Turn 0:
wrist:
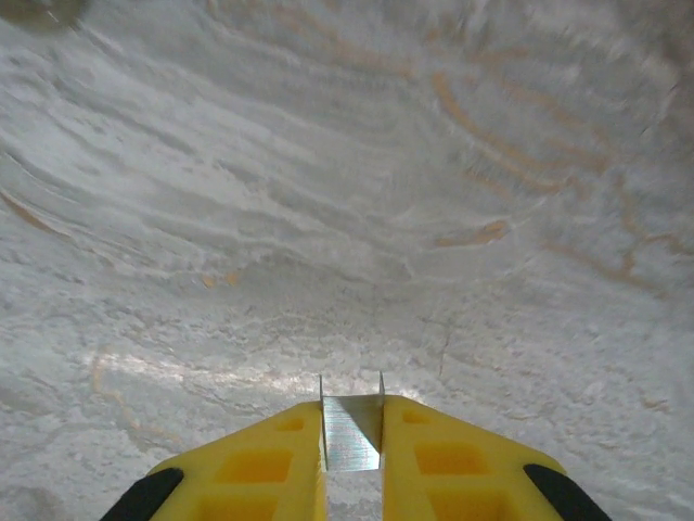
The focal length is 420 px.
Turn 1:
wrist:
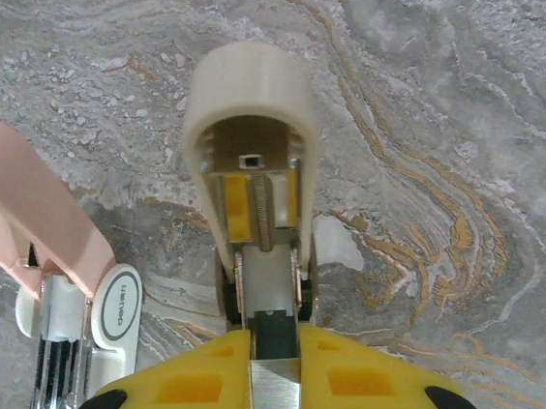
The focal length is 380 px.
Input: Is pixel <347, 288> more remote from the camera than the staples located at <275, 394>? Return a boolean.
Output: True
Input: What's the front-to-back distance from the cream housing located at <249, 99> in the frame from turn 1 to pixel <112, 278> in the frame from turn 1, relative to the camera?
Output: 56 millimetres
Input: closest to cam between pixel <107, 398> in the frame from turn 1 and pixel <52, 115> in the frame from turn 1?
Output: Pixel <107, 398> in the frame from turn 1
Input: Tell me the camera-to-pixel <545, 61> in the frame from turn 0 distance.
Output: 126 millimetres
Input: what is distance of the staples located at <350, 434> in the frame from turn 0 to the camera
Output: 90 millimetres
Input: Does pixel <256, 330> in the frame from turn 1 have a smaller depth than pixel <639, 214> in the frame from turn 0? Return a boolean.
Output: True
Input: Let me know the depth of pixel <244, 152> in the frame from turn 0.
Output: 127 millimetres
